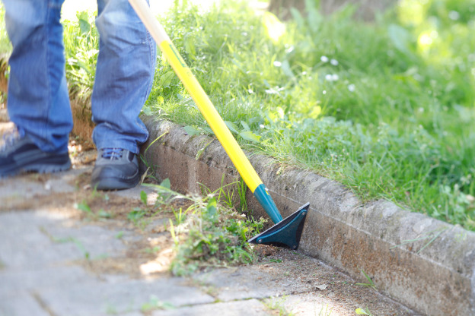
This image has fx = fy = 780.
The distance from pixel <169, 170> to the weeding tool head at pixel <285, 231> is 0.44 metres.
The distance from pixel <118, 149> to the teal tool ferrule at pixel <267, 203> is 0.40 metres.
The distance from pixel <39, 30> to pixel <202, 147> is 0.72 metres.
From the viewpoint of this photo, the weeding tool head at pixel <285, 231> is 1.95 metres away.
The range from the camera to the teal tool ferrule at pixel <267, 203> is 1.96 metres.
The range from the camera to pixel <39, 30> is 1.59 metres.
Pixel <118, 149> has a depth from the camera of 1.96 metres.
